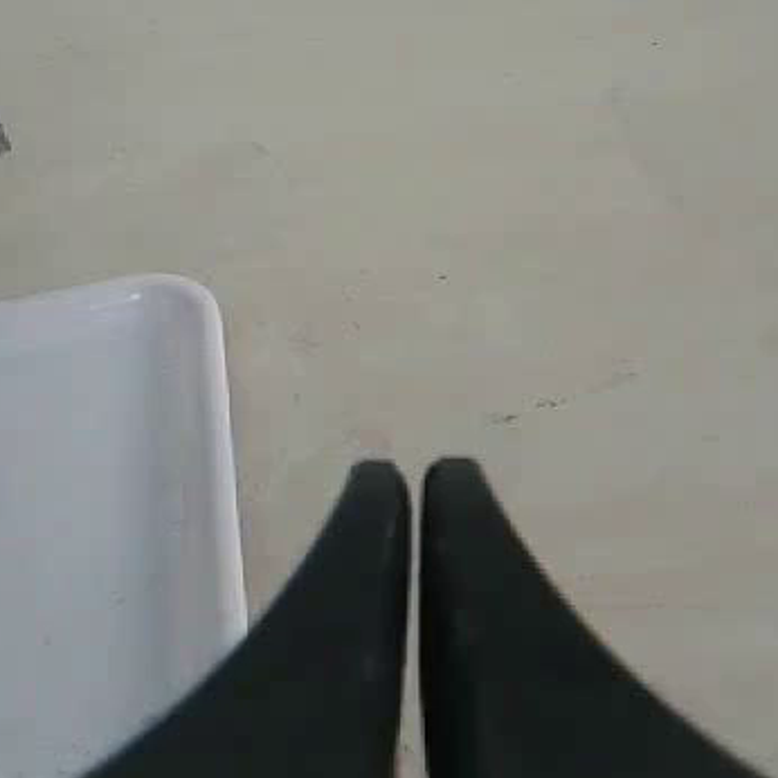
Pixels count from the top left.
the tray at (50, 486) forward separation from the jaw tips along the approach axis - 19 cm
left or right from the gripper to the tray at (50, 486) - left
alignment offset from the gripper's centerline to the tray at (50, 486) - left: 11 cm, down: 12 cm
